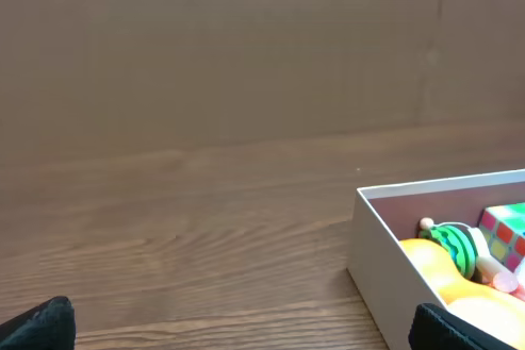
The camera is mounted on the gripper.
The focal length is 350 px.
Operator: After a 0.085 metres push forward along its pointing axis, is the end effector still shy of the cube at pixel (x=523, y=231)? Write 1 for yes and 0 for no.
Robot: 1
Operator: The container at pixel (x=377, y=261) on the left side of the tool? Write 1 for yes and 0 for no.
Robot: 0
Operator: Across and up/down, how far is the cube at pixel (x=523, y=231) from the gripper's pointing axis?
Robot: Right by 23.5 centimetres and down by 8.5 centimetres
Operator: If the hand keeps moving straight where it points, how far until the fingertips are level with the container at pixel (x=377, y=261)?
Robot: Around 15.1 centimetres
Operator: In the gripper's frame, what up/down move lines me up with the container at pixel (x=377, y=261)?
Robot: Down by 9.7 centimetres
